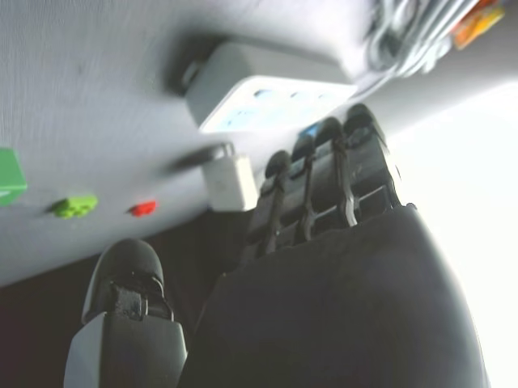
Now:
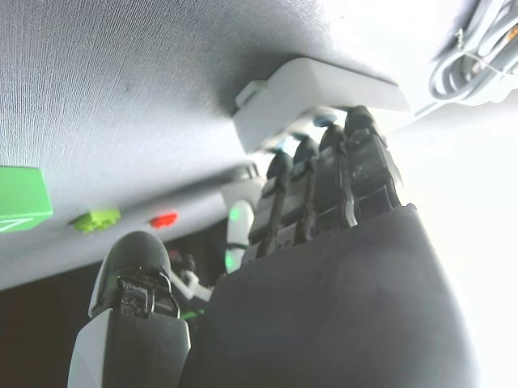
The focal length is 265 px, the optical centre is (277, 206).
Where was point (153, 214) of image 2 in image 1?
[131, 202]
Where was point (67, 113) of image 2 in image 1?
[30, 94]
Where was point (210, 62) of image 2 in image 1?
[149, 44]
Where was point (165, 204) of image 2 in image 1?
[140, 190]
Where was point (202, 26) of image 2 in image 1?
[134, 13]
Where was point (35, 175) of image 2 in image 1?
[9, 155]
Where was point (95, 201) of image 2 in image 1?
[70, 186]
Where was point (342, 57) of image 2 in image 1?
[273, 37]
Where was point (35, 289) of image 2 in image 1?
[24, 288]
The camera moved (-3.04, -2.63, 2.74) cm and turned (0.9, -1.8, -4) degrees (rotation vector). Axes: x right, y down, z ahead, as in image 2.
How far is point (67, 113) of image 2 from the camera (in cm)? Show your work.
Same point in image 1: (30, 94)
Lens distortion: small
With the camera's turn undone = (30, 94) rotated by (-0.9, 1.8, 4) degrees = (55, 86)
Parallax in y = 86 - 113 = -27 px
Pixels from centre = 86 - 206 = -120 px
Depth = (focal length * move down - pixels from centre * move ahead) / parallax = (265 * (-2.63) - (-120) * 2.74) / (-27) = (-696.95 - (-328.8)) / (-27) = -368.15 / (-27) = 13.6 cm
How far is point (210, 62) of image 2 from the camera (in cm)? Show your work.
Same point in image 1: (149, 44)
Lens distortion: small
With the camera's turn undone = (149, 44) rotated by (-0.9, 1.8, 4) degrees = (171, 44)
Parallax in x = 171 - 210 = -39 px
Pixels from centre = 171 - 277 = -106 px
Depth = (focal length * move right - pixels from centre * move ahead) / parallax = (265 * (-3.04) - (-106) * 2.74) / (-39) = (-805.6 - (-290.44)) / (-39) = -515.16 / (-39) = 13.2 cm
